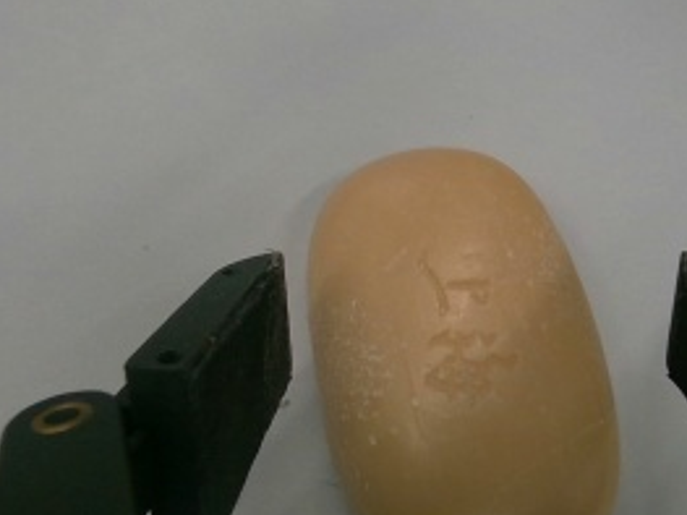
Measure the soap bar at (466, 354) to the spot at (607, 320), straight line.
Approximately 4.6 cm.
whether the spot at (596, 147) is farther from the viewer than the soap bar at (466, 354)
Yes.
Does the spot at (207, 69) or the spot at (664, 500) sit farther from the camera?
The spot at (207, 69).
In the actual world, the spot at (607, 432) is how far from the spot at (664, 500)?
Approximately 2.8 cm.
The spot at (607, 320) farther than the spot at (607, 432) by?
Approximately 2.7 cm.
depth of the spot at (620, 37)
Approximately 16.1 cm.
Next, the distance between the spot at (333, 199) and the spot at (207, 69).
Approximately 6.9 cm.
